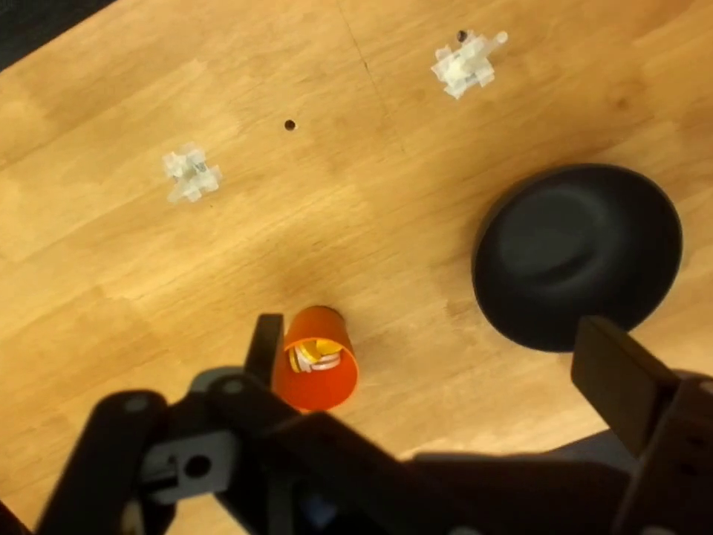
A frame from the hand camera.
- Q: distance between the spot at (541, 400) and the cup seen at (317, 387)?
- around 253 mm
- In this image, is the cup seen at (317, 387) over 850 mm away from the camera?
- no
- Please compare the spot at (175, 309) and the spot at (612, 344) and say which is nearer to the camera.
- the spot at (612, 344)
